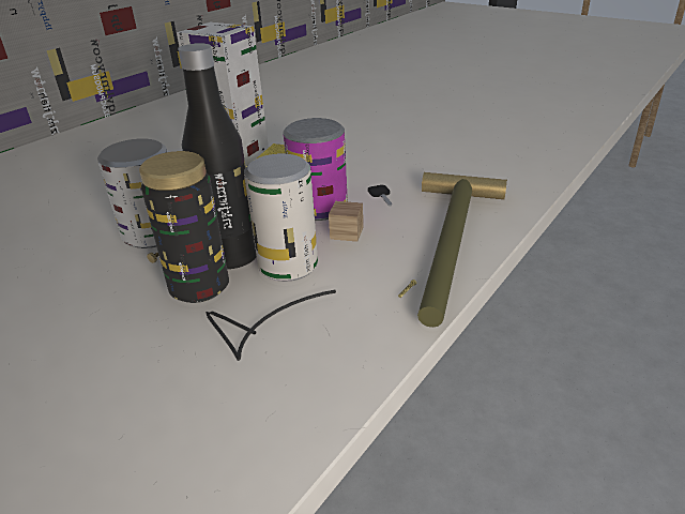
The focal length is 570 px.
Query: Which of the can at (282, 215) and the cube at (346, 221) is at the greater distance from the camera? Reply in plain English.
Result: Comparing how far the can at (282, 215) and the cube at (346, 221) are from the camera, the farther is the cube.
Query: Could you check if point (198, 247) is closer to the camera than 30 inches?
Result: yes
Query: Which lies at the greater depth: the jar at (184, 225) or point (542, 145)? Reply in plain English.
Result: Comparing how far the jar at (184, 225) and point (542, 145) are from the camera, the farther is point (542, 145).
Query: Relative to the camera, is point (244, 261) farther off than point (512, 464)?
Result: no
Query: please estimate depth for point (147, 271)
Report lengths in inches. A rough figure will do. Reply in plain English.
Result: Point (147, 271) lies at roughly 25 inches from the camera.
Query: I'd like to know the distance between point (198, 247) and the can at (282, 215). Report lengths in inches. A rough figure will do. Reply in plain English.
Result: The can at (282, 215) lies at a distance from point (198, 247) of about 3 inches.
Query: point (131, 154) further than 40 inches from cam
Result: no
